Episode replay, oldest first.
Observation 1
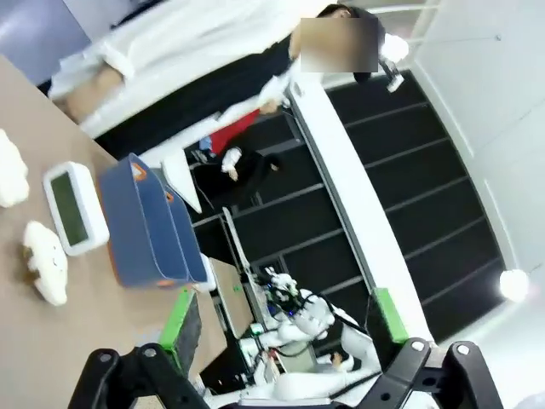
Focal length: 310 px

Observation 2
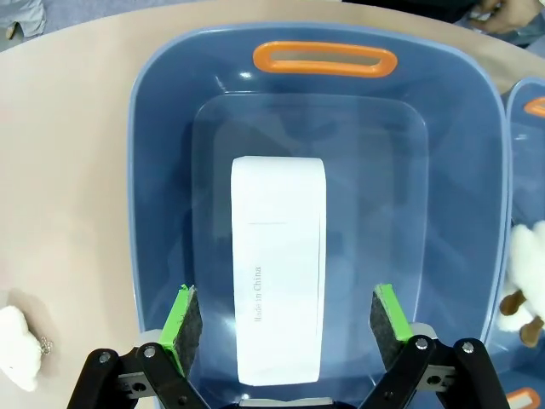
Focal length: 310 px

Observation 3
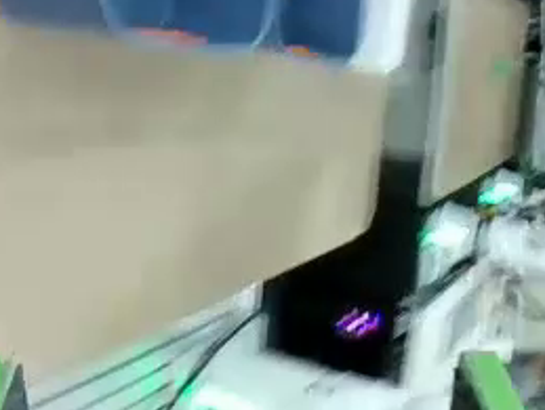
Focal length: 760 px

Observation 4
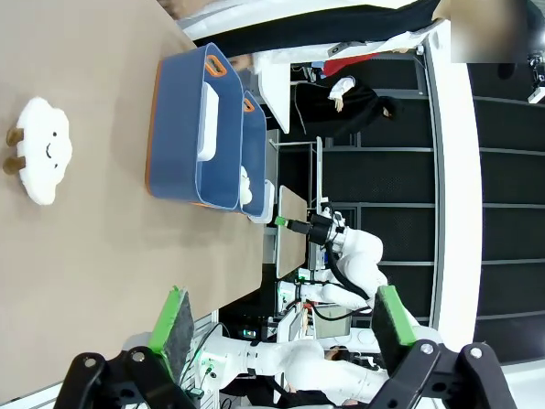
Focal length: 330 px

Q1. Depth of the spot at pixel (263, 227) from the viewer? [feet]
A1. Depth: 4.0 feet.

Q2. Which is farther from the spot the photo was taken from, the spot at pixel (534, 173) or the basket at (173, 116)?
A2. Farther: the spot at pixel (534, 173)

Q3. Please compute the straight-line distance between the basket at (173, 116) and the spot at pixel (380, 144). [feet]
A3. 12.3 feet

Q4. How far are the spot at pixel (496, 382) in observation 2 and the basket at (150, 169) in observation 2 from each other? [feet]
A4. Roughly 0.6 feet.

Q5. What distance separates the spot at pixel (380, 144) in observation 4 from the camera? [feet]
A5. Approximately 12.8 feet.

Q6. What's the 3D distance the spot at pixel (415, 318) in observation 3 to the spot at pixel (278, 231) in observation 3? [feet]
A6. I get 3.9 feet.

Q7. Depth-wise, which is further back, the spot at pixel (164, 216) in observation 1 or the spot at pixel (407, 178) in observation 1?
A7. The spot at pixel (407, 178) in observation 1 is farther.

